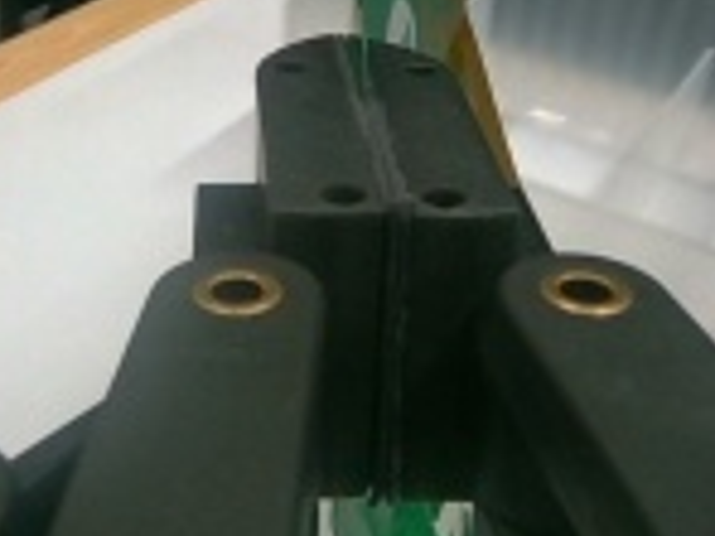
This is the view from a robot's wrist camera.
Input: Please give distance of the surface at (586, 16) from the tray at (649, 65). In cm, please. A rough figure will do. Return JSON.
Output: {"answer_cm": 3}
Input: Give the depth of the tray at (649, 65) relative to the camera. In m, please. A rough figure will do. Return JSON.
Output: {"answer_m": 0.46}
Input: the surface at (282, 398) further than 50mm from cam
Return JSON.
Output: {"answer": true}
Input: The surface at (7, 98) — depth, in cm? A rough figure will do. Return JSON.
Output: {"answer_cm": 50}
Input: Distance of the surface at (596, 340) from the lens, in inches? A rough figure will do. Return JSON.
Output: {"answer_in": 3}
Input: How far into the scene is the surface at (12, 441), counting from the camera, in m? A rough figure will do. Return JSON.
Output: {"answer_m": 0.33}
